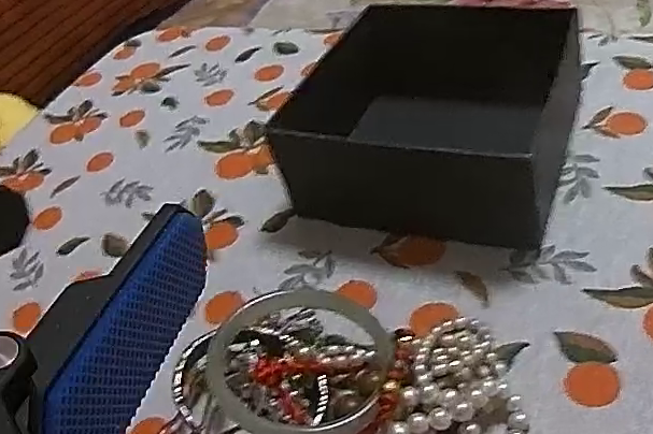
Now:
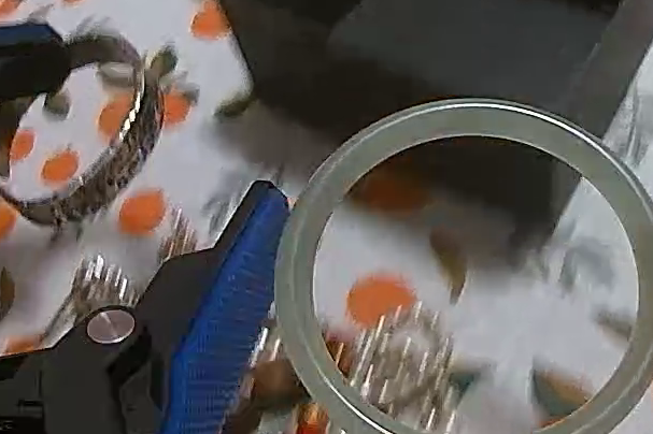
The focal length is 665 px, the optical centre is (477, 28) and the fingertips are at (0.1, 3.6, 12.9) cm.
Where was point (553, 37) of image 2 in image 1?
[504, 127]
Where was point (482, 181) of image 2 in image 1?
[481, 231]
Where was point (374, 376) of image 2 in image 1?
[440, 366]
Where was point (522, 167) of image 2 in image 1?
[508, 216]
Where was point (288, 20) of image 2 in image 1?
[329, 142]
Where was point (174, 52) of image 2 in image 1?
[210, 192]
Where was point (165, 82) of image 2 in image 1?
[208, 216]
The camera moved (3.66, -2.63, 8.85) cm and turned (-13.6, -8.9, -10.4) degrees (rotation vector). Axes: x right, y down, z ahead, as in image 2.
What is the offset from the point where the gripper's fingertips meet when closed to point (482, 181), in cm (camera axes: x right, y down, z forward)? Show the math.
In image 1: (481, 231)
Lens distortion: small
Corrected for the turn = (481, 231) rotated by (13.6, 8.9, 10.4) degrees = (561, 76)
Parallax in y = 76 - 181 = -105 px
Pixels from centre = 76 - 28 = 48 px
Depth = (focal length * move down - pixels from centre * move ahead) / parallax = (665 * (-2.63) - 48 * 8.85) / (-105) = (-1748.95 - 424.8) / (-105) = -2173.75 / (-105) = 20.7 cm
Right of the camera = (x - centre x) * depth / focal length = (482 - 477) * 20.7 / 665 = 0.2 cm
Down from the camera = (y - centre y) * depth / focal length = (181 - 28) * 20.7 / 665 = 4.8 cm
Offset = (right, down, depth) - fingertips = (0.2, 4.8, 20.7) - (0.1, 3.6, 12.9) = (0.1, 1.2, 7.8) cm
Between the fingers? no
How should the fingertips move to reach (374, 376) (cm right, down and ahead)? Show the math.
In image 1: (440, 366)
Lens distortion: noticeable, but triangulation still works here
Corrected for the turn = (440, 366) rotated by (13.6, 8.9, 10.4) degrees = (500, 184)
Parallax in y = 184 - 376 = -192 px
Pixels from centre = 184 - 28 = 156 px
Depth = (focal length * move down - pixels from centre * move ahead) / parallax = (665 * (-2.63) - 156 * 8.85) / (-192) = (-1748.95 - 1380.6) / (-192) = -3129.55 / (-192) = 16.3 cm
Right of the camera ~ -2.8 cm
Down from the camera ~ 9.6 cm
Offset = (right, down, depth) - fingertips = (-2.8, 9.6, 16.3) - (0.1, 3.6, 12.9) = (-2.9, 6.0, 3.4) cm
Between the fingers? no
